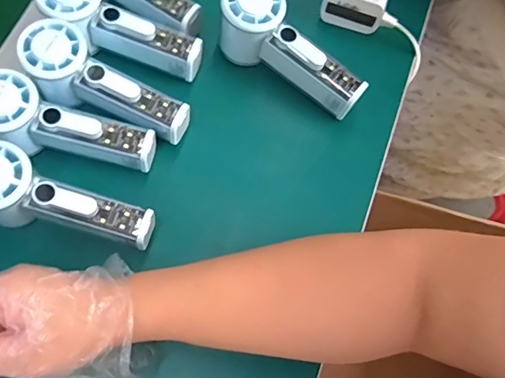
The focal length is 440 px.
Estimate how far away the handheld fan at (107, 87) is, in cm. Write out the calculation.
Endpoints: (22, 34), (179, 143)
Real span ≈ 17.1 cm
Apparent span = √((179 − 22)² + (143 − 34)²) = 191 px
Depth = focal length × real span ÷ apparent span = 440 × 17.1 ÷ 191 = 39.4 cm
